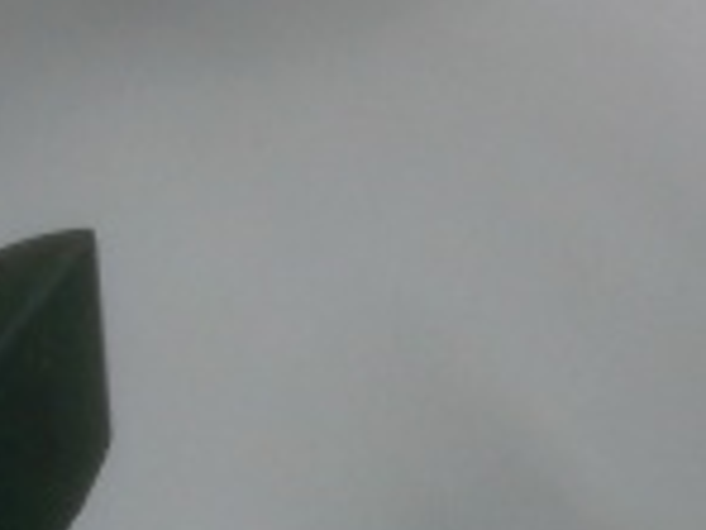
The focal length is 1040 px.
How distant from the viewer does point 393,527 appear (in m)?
0.178

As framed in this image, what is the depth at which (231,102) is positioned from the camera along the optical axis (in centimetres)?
24.8

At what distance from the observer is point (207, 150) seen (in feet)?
0.785

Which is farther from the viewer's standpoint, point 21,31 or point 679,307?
point 21,31

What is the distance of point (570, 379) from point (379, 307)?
0.040 meters

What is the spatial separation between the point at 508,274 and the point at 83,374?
0.125m

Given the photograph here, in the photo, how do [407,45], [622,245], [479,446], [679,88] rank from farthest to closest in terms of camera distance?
[407,45], [679,88], [622,245], [479,446]

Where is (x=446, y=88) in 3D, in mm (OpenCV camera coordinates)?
(22, -41, 240)

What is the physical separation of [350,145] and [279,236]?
29mm

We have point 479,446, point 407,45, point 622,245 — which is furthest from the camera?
point 407,45

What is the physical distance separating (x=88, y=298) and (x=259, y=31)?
179 millimetres

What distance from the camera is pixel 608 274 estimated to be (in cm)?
20.2

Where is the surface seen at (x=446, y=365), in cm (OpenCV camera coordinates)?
(1.7, 1.9, 19.5)

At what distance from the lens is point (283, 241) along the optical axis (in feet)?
0.719

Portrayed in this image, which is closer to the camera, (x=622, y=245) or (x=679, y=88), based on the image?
(x=622, y=245)

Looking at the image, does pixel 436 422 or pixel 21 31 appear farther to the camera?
pixel 21 31

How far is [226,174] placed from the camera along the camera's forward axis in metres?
0.234

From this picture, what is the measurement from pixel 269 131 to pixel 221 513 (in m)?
0.094

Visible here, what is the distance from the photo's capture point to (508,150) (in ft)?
0.740

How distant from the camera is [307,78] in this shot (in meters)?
0.249

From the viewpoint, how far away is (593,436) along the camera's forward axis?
18.2cm

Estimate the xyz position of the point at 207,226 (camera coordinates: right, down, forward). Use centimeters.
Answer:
(-3.1, -0.8, 22.5)

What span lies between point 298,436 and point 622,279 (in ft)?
0.227
